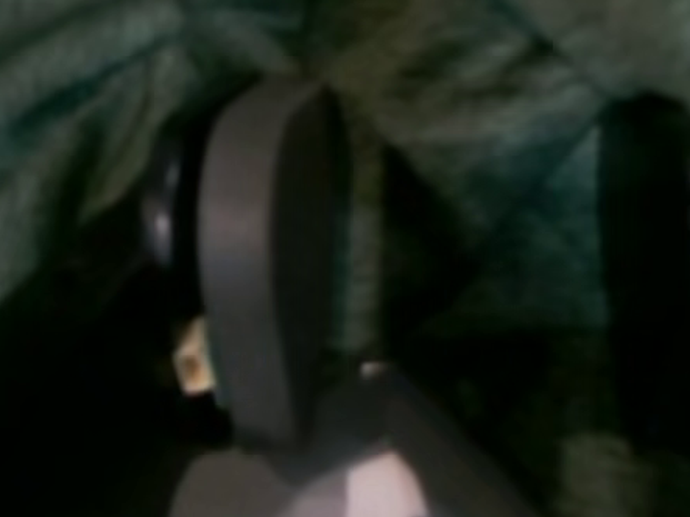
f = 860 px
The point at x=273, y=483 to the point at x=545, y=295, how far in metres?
0.062 metres
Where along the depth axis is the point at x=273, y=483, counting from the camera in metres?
0.149 metres
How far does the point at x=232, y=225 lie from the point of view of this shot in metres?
0.086 metres
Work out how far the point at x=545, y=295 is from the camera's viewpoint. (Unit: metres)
0.112 metres
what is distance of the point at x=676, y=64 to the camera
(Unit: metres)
0.095 metres
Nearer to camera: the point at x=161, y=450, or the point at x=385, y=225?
The point at x=161, y=450
